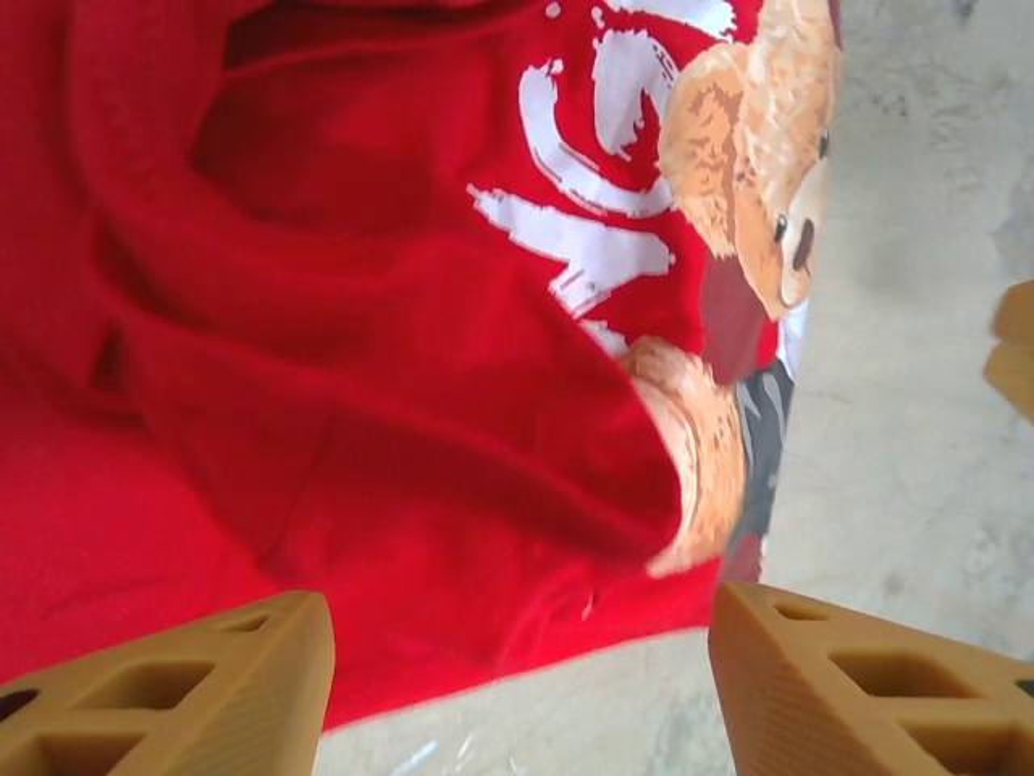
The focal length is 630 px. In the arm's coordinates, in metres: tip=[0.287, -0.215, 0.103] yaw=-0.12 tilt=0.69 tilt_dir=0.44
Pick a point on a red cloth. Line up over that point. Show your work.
Red cloth: pixel (432, 480)
Where the gripper would land: (433, 558)
Offset right in the picture: about -0.001 m
Offset up in the picture: about 0.015 m
Picture right, in the arm's axes = (cos(yaw), sin(yaw)) = (cos(-0.12), sin(-0.12)) = (0.993, -0.120)
Picture up, in the arm's axes = (-sin(yaw), cos(yaw)) = (0.120, 0.993)
Move = offset right * picture right + offset up * picture up = -0.001 * (0.993, -0.120) + 0.015 * (0.120, 0.993) = (0.001, 0.015) m
New position = tip + move = (0.287, -0.215) + (0.001, 0.015) = (0.288, -0.200) m
Distance to move = sqrt(0.001^2 + 0.015^2) = 0.015 m
Lined up before moving (within 0.02 m)? 0.015 < 0.02, so yes
